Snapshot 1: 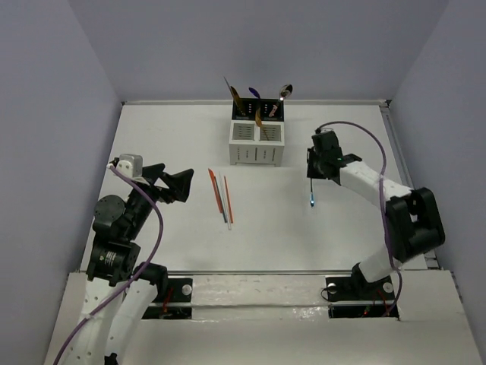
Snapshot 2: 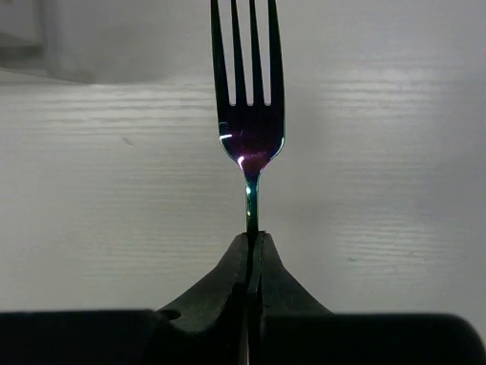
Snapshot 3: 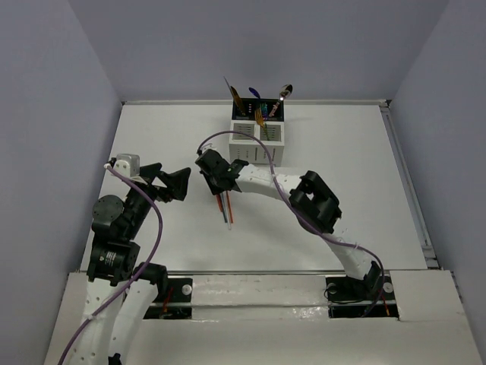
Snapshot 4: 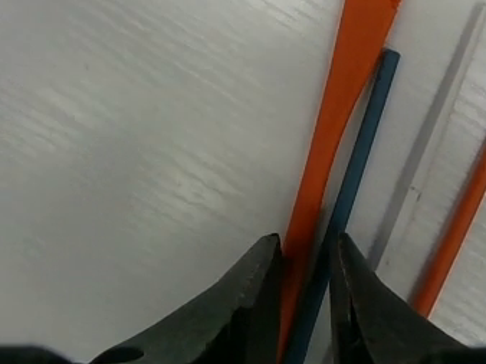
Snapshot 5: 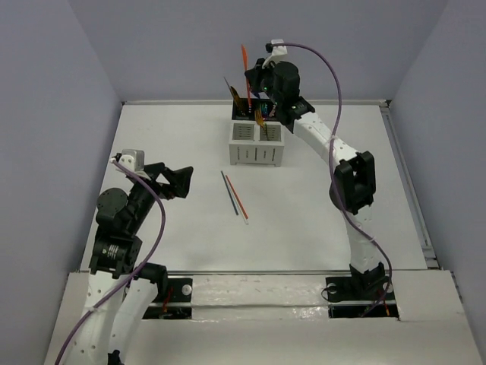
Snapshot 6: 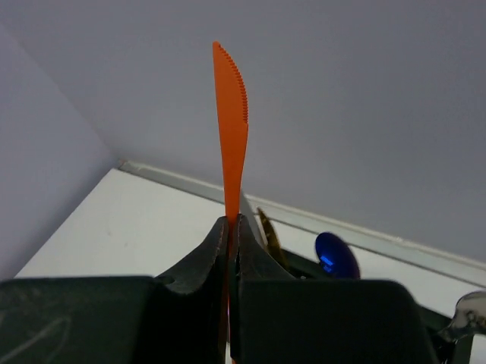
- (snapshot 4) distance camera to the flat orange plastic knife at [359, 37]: 14 cm
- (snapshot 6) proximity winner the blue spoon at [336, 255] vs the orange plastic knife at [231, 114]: The orange plastic knife
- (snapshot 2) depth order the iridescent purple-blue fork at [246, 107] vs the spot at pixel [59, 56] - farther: The spot at pixel [59, 56]
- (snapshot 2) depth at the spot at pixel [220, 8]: 20 cm
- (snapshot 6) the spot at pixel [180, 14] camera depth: 30 cm
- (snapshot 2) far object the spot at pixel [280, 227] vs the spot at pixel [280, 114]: The spot at pixel [280, 227]
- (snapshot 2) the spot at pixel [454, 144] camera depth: 19 cm
